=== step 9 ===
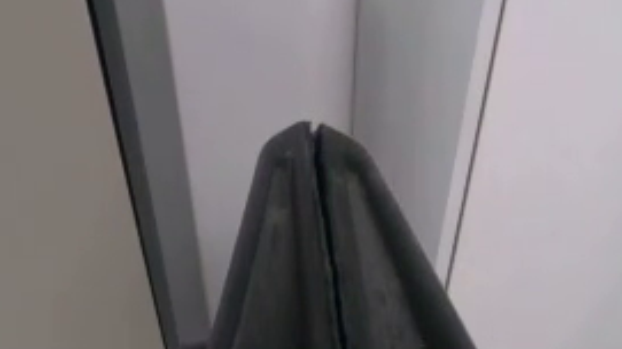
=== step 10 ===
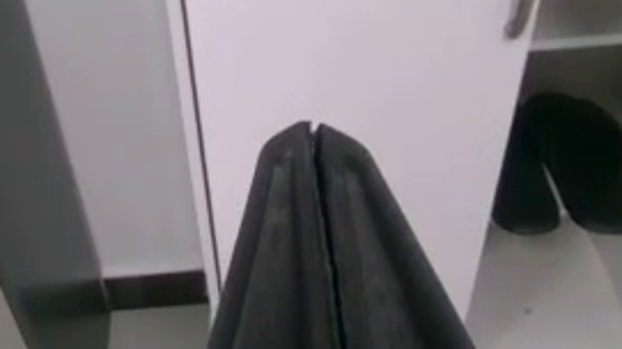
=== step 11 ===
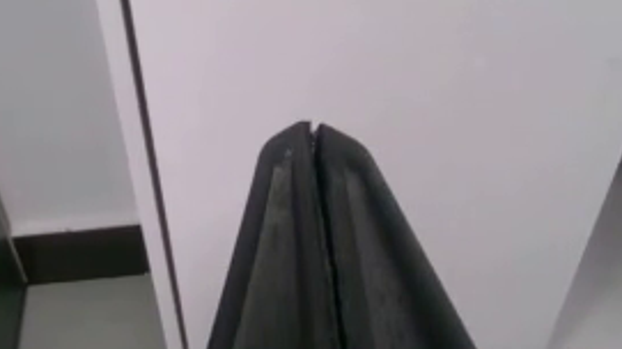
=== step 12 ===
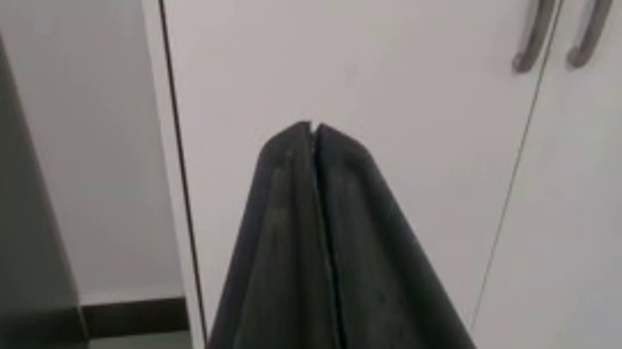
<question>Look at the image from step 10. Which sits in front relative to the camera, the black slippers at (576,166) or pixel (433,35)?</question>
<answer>pixel (433,35)</answer>
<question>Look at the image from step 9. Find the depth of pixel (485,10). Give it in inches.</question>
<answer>14.2 inches</answer>
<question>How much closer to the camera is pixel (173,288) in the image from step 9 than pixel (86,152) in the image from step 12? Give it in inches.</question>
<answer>13.9 inches</answer>
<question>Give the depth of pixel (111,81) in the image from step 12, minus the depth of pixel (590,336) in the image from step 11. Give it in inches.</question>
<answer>7.9 inches</answer>
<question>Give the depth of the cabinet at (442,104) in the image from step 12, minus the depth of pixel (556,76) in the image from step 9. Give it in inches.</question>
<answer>4.8 inches</answer>
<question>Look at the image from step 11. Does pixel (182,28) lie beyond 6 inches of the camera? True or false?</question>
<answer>true</answer>
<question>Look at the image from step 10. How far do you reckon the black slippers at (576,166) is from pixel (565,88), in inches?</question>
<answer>5.8 inches</answer>
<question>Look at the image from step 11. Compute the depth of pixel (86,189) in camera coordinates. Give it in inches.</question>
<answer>28.1 inches</answer>
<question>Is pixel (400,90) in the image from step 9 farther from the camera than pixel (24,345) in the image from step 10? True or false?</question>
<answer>false</answer>
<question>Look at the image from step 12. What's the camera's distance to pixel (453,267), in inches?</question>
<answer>25.2 inches</answer>
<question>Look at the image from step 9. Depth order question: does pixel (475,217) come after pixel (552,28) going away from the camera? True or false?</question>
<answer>true</answer>
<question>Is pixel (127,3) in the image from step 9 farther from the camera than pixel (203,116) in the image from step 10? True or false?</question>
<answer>false</answer>
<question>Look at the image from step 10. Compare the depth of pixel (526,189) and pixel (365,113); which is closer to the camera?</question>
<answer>pixel (365,113)</answer>
